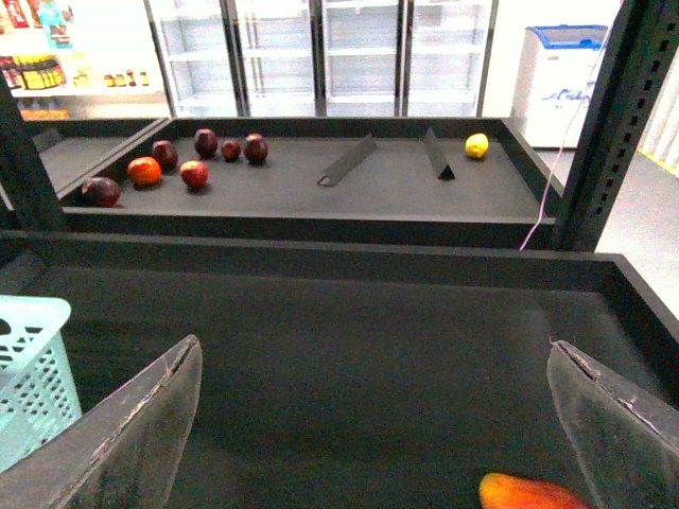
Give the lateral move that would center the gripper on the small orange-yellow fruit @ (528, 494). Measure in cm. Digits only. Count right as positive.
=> 18.7
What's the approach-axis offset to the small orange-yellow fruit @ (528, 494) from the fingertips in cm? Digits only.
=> 17.6
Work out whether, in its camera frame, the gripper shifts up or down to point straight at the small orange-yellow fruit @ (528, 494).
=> down
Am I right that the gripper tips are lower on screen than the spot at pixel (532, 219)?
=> yes
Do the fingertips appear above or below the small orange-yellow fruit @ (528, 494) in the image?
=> above
